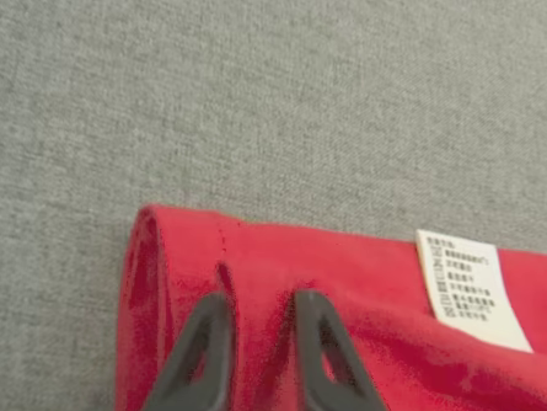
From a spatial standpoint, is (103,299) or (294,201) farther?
(294,201)

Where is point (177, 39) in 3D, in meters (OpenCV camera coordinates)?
(-0.025, -0.043, 0.162)

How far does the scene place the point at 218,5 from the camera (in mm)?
174

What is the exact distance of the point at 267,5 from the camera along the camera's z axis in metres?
0.184

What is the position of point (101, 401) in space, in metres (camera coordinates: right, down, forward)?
(-0.035, 0.040, 0.117)

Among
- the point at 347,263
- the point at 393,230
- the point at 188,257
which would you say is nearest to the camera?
the point at 188,257

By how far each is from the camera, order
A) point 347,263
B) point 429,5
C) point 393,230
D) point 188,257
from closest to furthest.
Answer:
1. point 188,257
2. point 347,263
3. point 393,230
4. point 429,5

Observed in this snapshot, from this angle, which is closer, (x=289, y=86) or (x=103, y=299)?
(x=103, y=299)

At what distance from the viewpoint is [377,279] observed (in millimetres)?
141

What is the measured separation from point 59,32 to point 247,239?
6.8cm

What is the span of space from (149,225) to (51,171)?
2.6cm

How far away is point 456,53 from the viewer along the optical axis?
0.222 meters

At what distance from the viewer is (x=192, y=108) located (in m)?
0.155

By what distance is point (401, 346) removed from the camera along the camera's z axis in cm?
13.1

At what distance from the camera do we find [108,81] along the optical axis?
14.6cm

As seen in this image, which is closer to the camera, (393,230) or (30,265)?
(30,265)

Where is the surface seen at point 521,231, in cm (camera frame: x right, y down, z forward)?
(8.0, 0.9, 20.0)

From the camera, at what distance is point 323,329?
3.81 inches

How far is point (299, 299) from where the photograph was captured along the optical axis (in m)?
0.104

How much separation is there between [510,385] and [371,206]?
0.060m

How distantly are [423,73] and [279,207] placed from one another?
0.271 ft

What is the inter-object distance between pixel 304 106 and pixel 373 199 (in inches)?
1.29

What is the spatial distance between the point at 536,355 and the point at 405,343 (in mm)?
44
